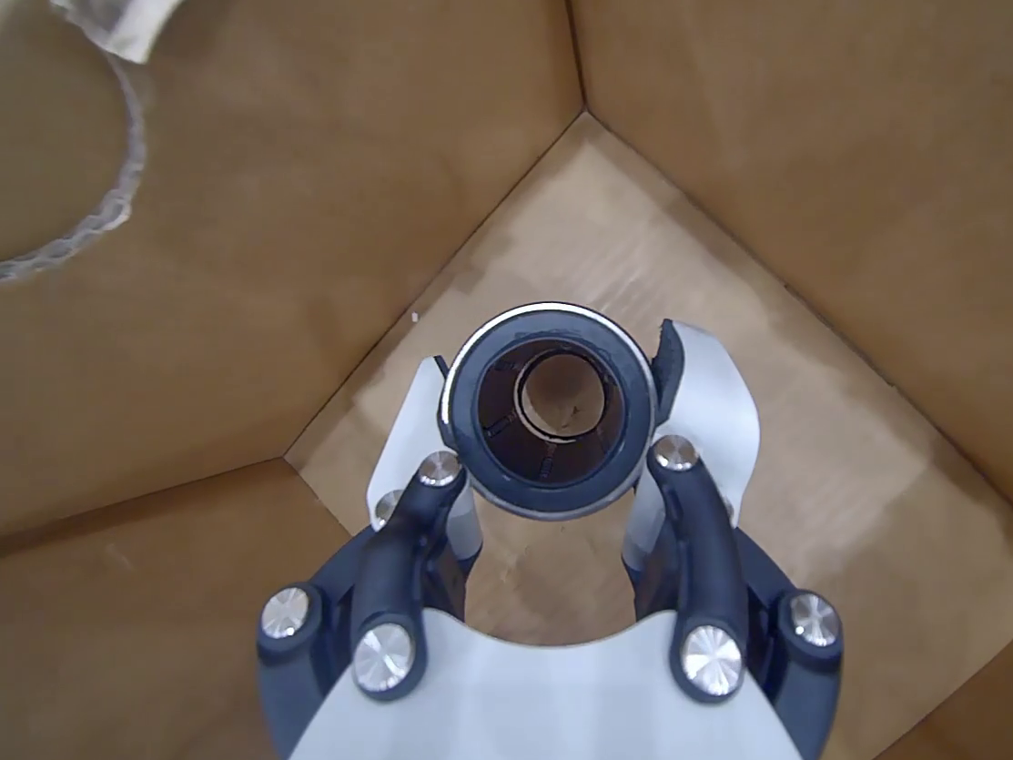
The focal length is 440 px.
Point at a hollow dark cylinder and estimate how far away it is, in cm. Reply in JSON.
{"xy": [471, 418], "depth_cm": 10.1}
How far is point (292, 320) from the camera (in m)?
0.142
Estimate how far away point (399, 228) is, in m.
0.150
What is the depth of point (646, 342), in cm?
18.5
